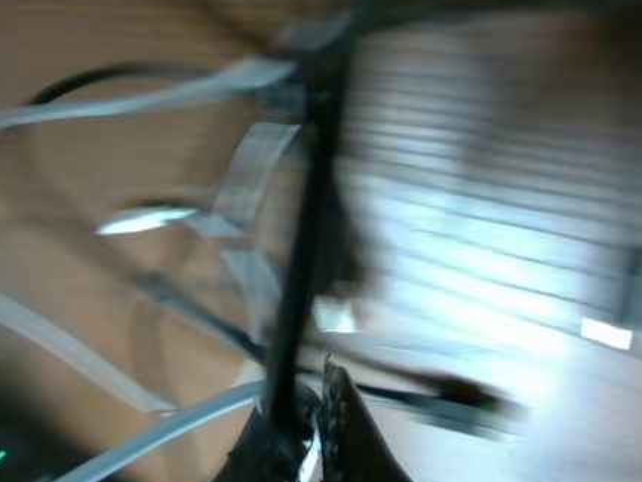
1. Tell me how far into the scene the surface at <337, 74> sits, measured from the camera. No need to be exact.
13 cm
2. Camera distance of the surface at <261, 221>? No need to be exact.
16 cm
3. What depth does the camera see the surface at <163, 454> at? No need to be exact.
27 cm
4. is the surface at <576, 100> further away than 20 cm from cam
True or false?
false
